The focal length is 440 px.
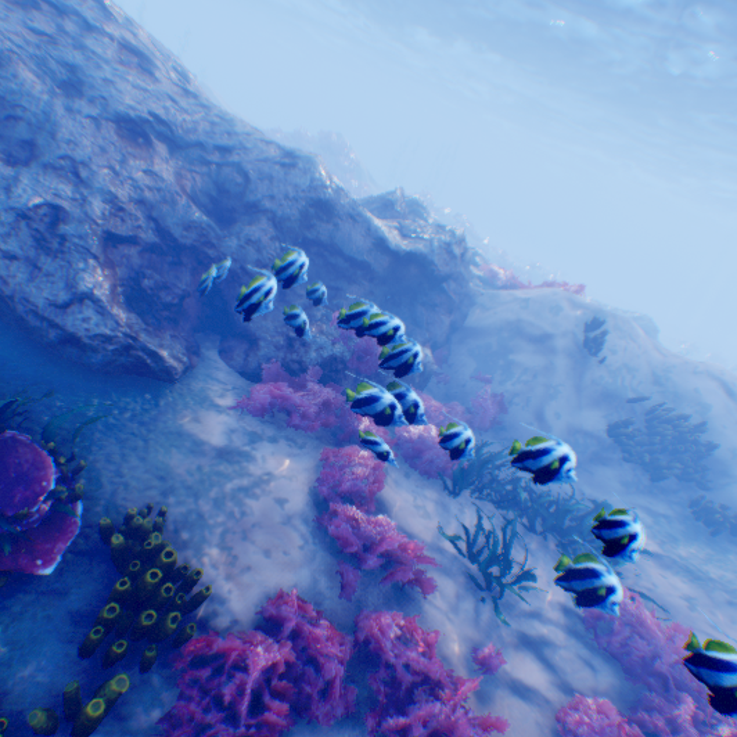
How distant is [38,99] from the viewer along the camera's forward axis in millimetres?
6818

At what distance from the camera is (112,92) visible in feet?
25.4

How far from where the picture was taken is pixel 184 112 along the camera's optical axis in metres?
8.87

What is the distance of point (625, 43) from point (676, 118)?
1041cm

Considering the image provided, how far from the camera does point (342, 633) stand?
4947 mm

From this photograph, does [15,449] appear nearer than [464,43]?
Yes

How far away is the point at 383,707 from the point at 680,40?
25970 millimetres

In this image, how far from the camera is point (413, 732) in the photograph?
4310 mm

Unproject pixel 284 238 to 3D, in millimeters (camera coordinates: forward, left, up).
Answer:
(9232, 1746, 2637)

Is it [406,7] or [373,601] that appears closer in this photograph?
[373,601]

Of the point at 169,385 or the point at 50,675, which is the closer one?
the point at 50,675

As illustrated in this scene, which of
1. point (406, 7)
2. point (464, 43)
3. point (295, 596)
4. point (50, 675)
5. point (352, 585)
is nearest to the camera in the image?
point (50, 675)

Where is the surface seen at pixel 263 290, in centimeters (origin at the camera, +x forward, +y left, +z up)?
(499, 119, 87)

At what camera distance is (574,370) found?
1219 centimetres

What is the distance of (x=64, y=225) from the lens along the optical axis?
6.25 metres

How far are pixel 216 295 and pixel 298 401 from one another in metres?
2.88

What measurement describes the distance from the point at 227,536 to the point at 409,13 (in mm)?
35979

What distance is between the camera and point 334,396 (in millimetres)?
7566

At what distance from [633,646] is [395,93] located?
8240 centimetres

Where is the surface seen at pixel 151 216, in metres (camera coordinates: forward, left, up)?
(7.42, 3.63, 2.51)

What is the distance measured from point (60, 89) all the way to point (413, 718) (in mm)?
10145

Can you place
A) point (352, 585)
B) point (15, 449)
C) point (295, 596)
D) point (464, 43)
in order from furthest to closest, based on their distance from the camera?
point (464, 43) > point (352, 585) > point (295, 596) > point (15, 449)

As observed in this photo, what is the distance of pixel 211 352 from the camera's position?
8.03m
